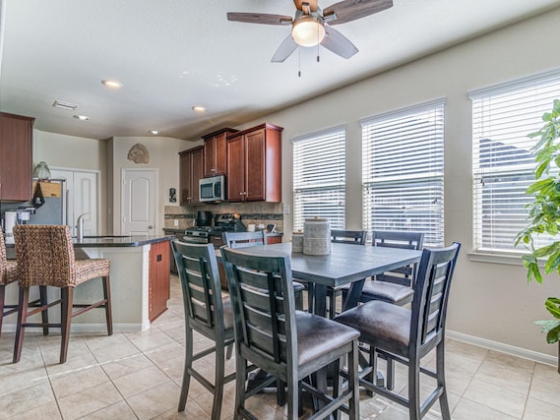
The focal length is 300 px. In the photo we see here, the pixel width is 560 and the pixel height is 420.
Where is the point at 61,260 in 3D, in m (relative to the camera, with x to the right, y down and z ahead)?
(-1.62, 0.37, 2.27)

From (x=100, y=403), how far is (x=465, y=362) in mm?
2514

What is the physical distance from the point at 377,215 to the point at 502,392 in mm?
1807

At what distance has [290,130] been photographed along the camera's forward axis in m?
4.24

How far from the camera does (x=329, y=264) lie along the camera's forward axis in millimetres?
1512

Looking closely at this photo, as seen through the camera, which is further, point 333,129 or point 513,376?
point 333,129

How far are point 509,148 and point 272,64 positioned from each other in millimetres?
2261

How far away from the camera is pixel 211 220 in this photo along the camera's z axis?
19.2ft

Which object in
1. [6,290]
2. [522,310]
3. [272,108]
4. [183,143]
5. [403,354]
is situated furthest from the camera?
[183,143]

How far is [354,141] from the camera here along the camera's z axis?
11.3 feet

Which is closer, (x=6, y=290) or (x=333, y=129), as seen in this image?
(x=6, y=290)

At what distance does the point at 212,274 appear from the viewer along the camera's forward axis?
1.43 metres

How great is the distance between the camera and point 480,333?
8.17ft

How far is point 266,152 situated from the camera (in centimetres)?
420

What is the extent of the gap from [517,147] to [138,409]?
3.22 m

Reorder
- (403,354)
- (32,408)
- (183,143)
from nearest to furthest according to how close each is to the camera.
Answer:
(403,354)
(32,408)
(183,143)

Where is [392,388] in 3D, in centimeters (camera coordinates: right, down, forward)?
(72, 114, 188)

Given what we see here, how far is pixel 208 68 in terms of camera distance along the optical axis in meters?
3.10

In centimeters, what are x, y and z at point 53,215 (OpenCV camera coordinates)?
(-364, 9, 491)

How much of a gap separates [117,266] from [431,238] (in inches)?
119

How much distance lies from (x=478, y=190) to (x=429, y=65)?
1.29 m

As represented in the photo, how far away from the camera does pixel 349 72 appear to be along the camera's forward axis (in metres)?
3.16

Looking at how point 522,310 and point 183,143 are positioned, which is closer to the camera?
point 522,310
